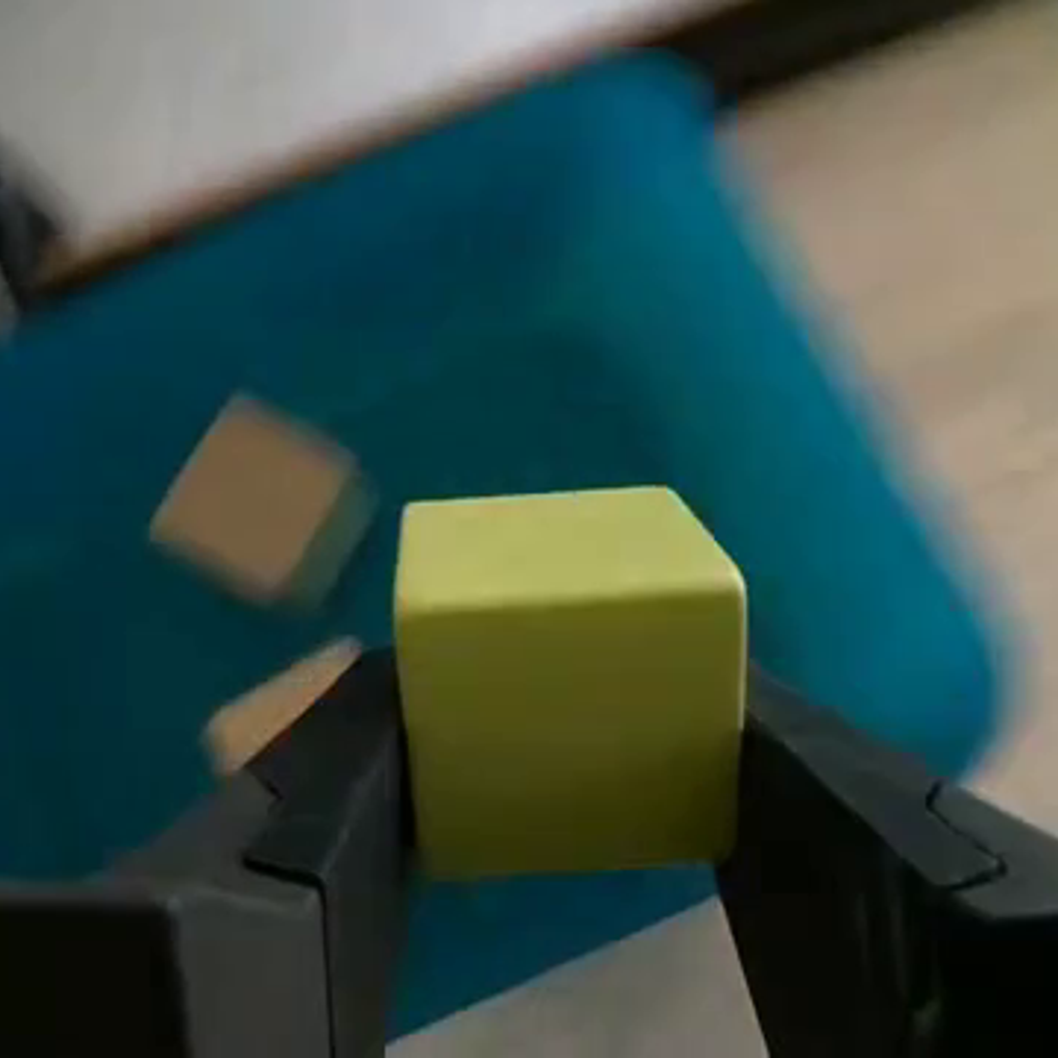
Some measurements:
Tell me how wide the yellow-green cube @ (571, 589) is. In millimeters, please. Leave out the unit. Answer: 28
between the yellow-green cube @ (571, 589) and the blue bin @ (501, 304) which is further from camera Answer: blue bin
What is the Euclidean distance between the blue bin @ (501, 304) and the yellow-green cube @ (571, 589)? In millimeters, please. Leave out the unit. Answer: 142
